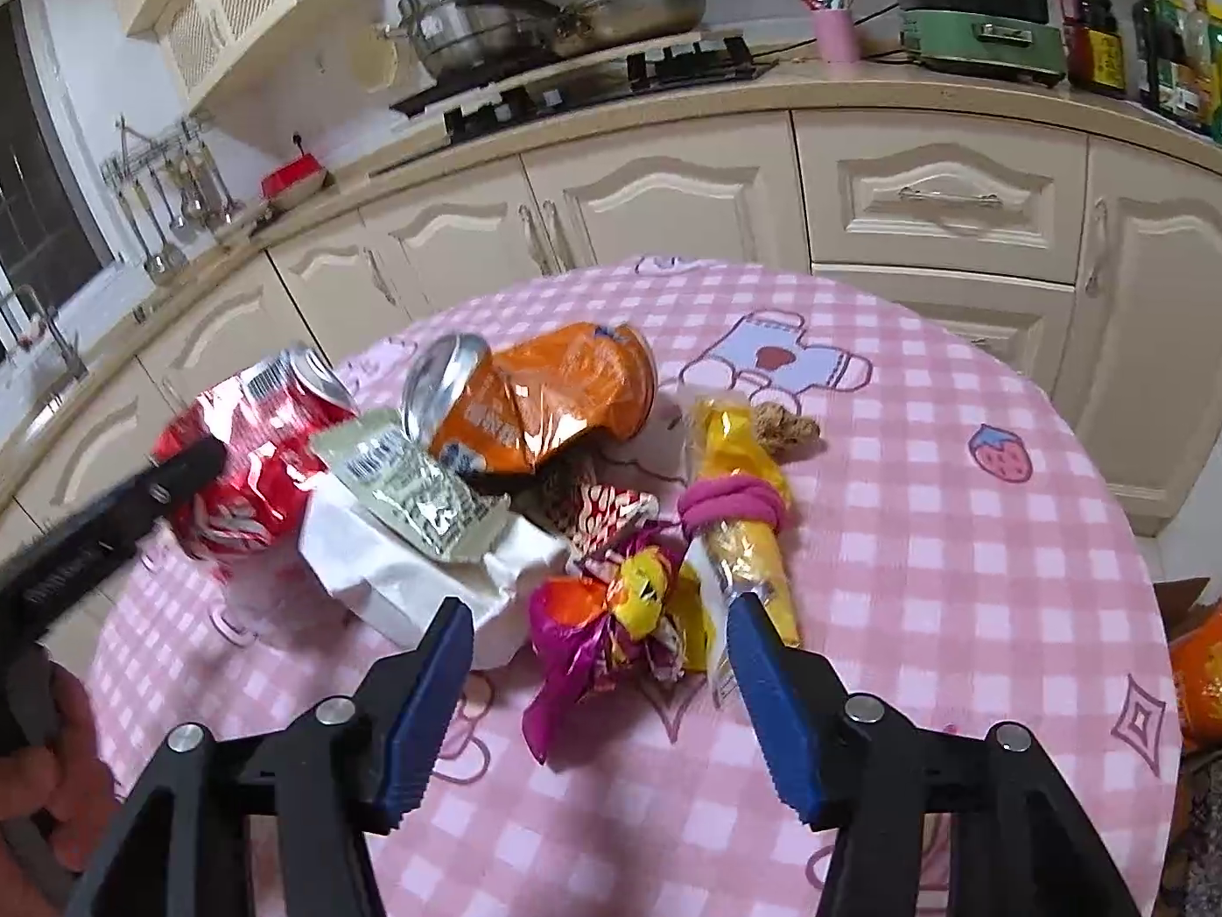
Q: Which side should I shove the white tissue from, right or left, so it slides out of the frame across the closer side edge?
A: Right.
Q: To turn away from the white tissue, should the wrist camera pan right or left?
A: Right.
